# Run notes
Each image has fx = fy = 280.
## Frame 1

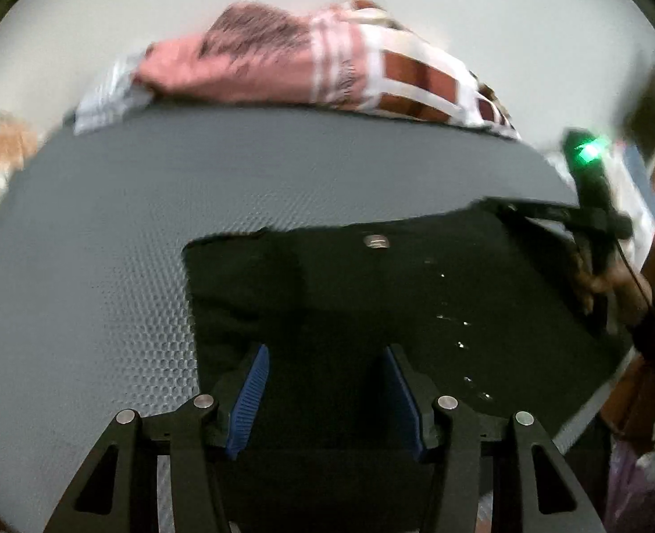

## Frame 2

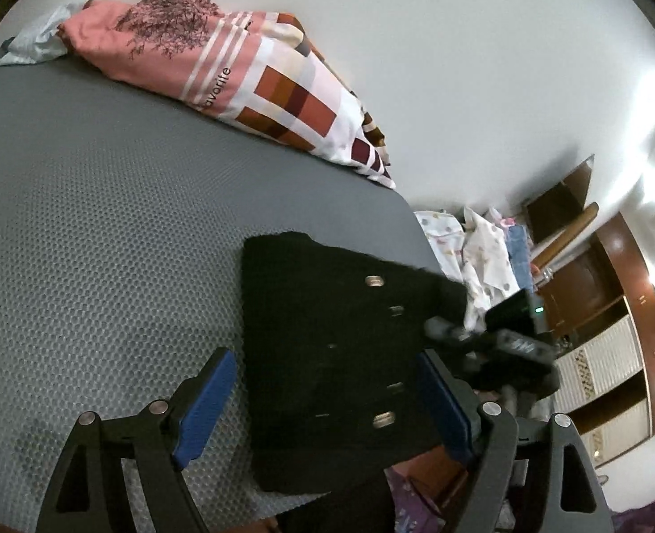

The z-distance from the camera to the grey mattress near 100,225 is 166 mm.
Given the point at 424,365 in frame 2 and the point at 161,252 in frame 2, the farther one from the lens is the point at 161,252 in frame 2.
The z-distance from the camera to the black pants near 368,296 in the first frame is 147 mm.
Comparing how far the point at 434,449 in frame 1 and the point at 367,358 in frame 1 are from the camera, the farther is the point at 367,358 in frame 1.
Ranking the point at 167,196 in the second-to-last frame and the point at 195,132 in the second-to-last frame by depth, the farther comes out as the point at 195,132 in the second-to-last frame.
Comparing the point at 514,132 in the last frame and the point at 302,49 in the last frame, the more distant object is the point at 514,132 in the last frame.
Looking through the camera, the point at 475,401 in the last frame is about 73 mm away.
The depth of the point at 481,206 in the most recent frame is 1138 mm.
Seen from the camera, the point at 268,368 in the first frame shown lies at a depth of 117 mm.
